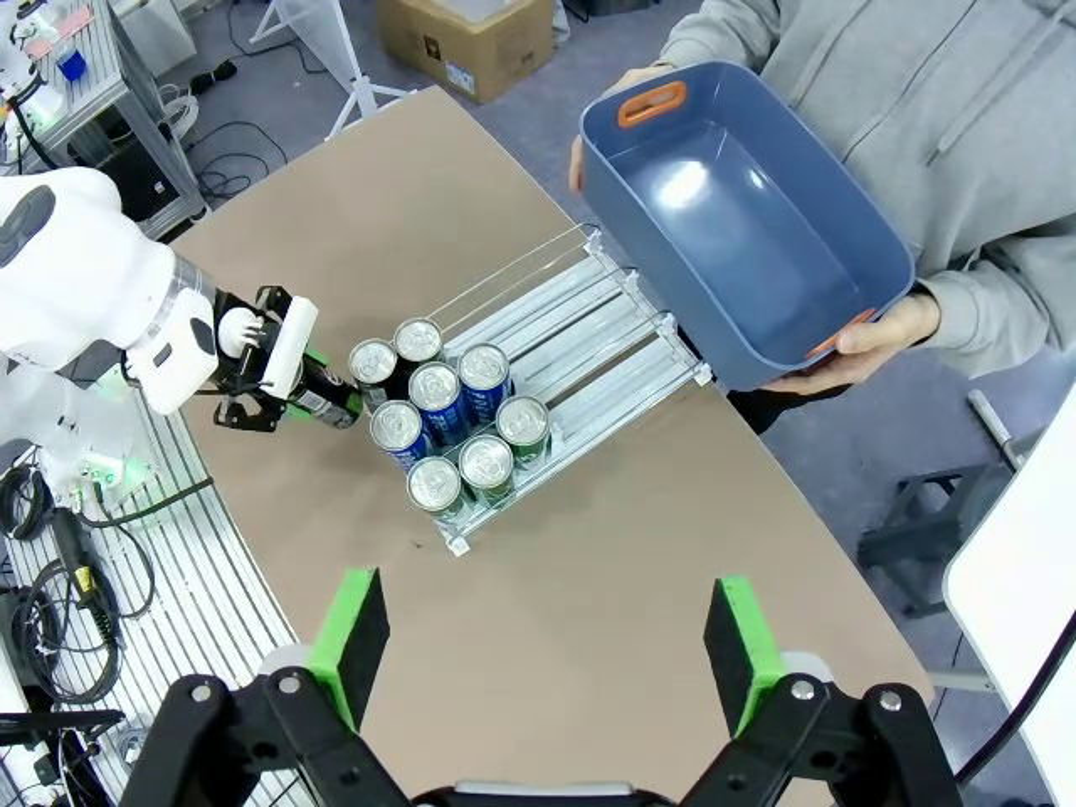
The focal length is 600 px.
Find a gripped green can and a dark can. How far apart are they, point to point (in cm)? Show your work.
Gripped green can: pixel (522, 416), depth ≈ 57.9 cm
Dark can: pixel (483, 362), depth ≈ 59.8 cm
Offset in the image plane ≈ 6.6 cm
Depth offset = 59.8 - 57.9 = 1.9 cm
Straight-line distance = √(offset in the image plane² + depth offset²) = √(6.6² + 1.9²) = 6.9 cm
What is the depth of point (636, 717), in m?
0.621
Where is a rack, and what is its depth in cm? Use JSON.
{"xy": [589, 345], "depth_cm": 74.9}
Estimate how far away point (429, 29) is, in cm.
177.0
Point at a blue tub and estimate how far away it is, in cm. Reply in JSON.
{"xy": [760, 242], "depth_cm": 55.0}
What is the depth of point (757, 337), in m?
0.527
